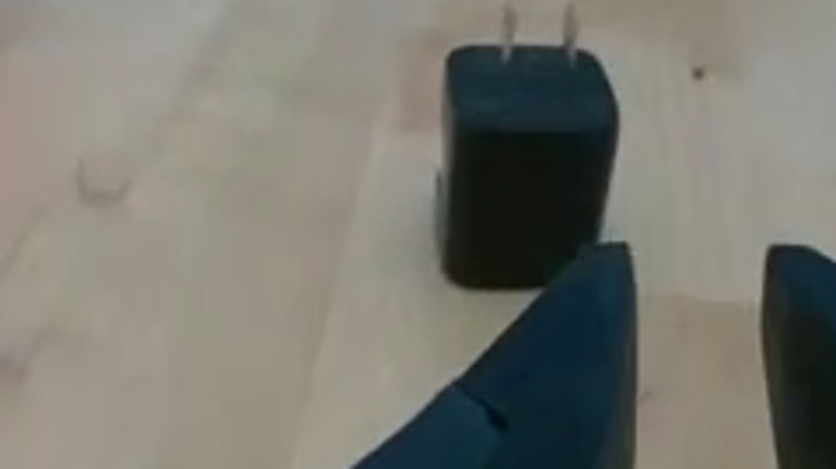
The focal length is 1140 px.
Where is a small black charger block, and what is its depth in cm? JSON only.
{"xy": [529, 159], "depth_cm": 20.5}
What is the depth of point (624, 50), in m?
0.313
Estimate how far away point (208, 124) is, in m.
0.259
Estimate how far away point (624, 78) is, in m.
0.300
